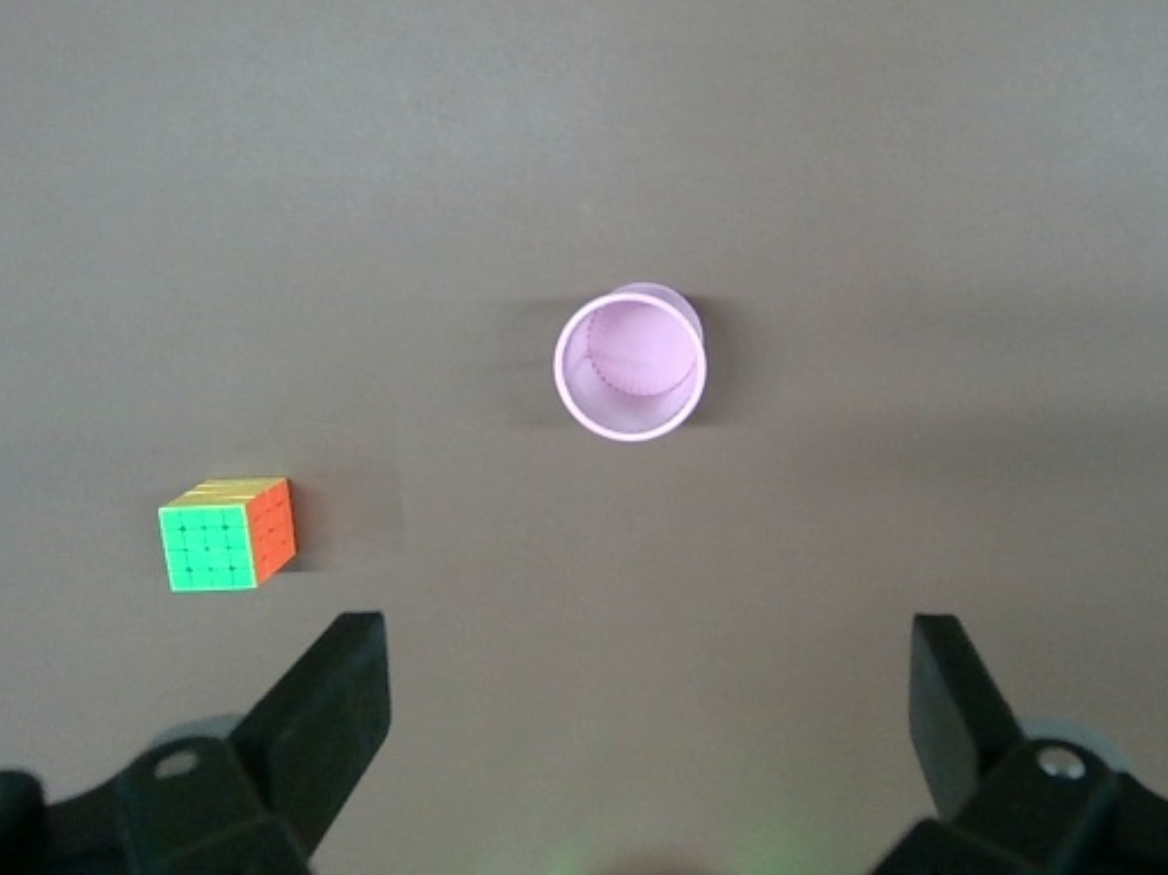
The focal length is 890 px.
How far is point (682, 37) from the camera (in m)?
0.594
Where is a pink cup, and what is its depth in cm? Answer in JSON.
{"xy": [632, 352], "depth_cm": 62.0}
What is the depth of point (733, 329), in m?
0.623
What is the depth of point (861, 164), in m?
0.605
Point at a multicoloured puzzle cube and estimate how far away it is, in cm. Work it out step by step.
Position in the image: (228, 531)
Edges: (221, 478), (234, 588)
Span in pixels = sqrt((234 - 221)^2 + (588 - 478)^2) = 111 px
Physical span: about 7.9 cm
Distance = focal length * physical span / span in pixels = 890 * 7.9 / 111 = 63.3 cm
